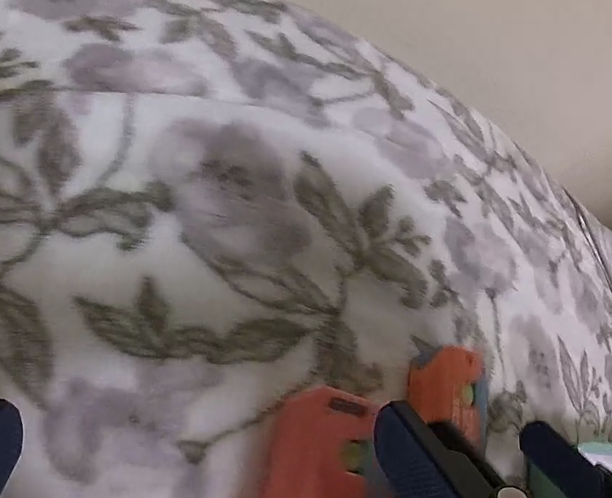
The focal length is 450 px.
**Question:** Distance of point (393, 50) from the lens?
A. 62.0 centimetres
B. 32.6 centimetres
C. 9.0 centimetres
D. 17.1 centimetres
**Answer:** B

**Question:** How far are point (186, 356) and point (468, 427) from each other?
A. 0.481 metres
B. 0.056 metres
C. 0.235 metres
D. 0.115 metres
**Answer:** D

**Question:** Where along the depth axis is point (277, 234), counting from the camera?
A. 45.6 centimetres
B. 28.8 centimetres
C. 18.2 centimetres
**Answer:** C

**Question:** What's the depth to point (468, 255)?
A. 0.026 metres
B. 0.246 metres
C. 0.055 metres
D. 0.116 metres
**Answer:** B

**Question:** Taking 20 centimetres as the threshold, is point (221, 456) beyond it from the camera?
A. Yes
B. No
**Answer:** B

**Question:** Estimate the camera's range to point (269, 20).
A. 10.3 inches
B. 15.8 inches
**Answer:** A

